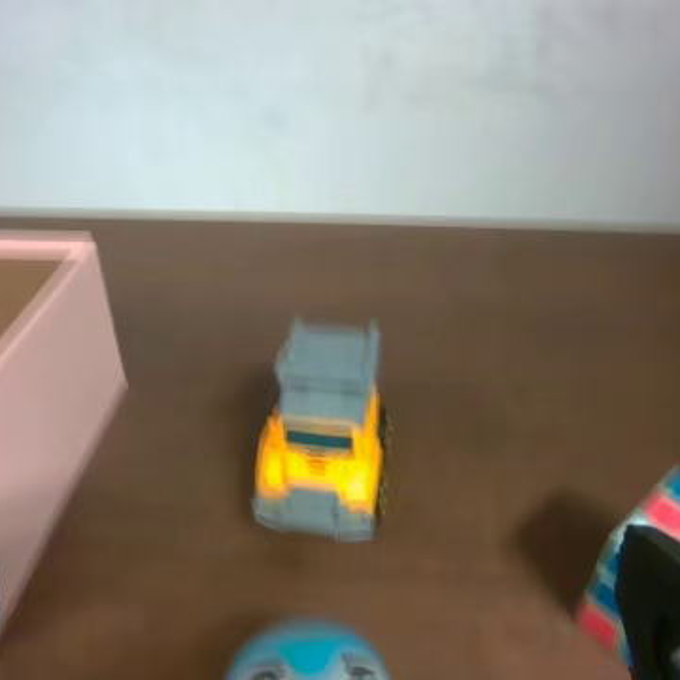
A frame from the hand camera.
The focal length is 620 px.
How far left/right, up/down and in/out from the fingertips is the blue round face toy located at column 308, row 650? Give it in meters. No need to be exact.
=> Right 0.01 metres, down 0.10 metres, forward 0.06 metres.
Is the closest approach of the TCP's axis to the yellow toy truck located at column 322, row 452 within 0.05 metres?
=> No.
How far in the gripper's pointing direction does the yellow toy truck located at column 322, row 452 lie beyond the fingertips? Give it in meters. No need to be exact.
=> 0.16 metres.
